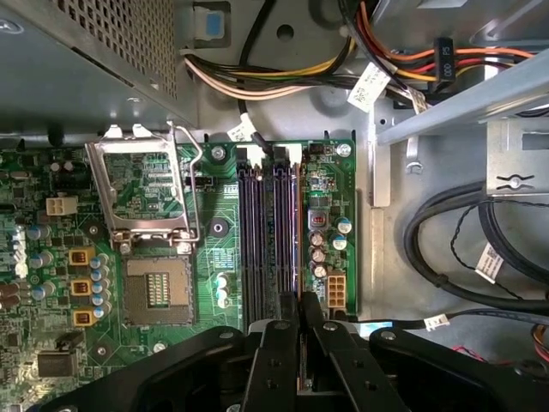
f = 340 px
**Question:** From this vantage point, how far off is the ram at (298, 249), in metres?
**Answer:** approx. 0.190 m

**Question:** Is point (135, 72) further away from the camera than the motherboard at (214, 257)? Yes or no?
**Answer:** no

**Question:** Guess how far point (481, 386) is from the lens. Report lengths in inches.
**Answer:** approx. 3.2 in

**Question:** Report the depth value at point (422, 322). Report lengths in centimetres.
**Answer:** approx. 20.8 cm

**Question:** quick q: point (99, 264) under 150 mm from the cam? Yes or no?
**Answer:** no

